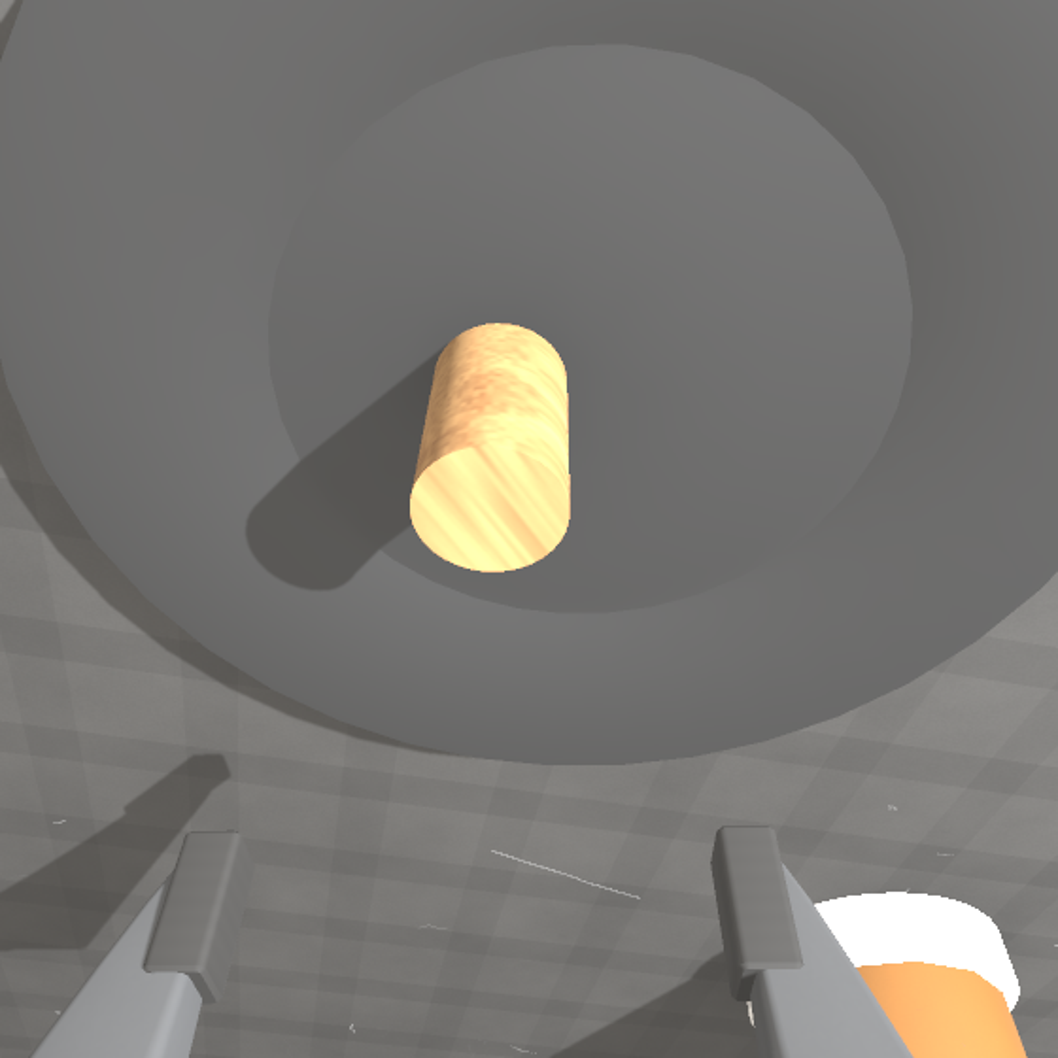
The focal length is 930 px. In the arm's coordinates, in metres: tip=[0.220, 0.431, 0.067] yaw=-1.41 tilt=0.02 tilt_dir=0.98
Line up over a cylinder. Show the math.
Cylinder: pixel (494, 452)
Spot straight below the gripper: (506, 448)
Offset right in the picture ~ 0.001 m
Offset up in the picture ~ 0.027 m
Picture right, in the arm's axes = (cos(yaw), sin(yaw)) = (cos(-1.41), sin(-1.41)) = (0.160, -0.987)
Picture up, in the arm's axes = (-sin(yaw), cos(yaw)) = (0.987, 0.160)
Move = offset right * picture right + offset up * picture up = 0.001 * (0.160, -0.987) + 0.027 * (0.987, 0.160) = (0.027, 0.003) m
Target = tip + move = (0.220, 0.431) + (0.027, 0.003) = (0.247, 0.434) m
Distance to move = sqrt(0.027**2 + 0.003**2) = 0.027 m
Already lined up (within 0.02 m)? 0.027 >= 0.02, so no
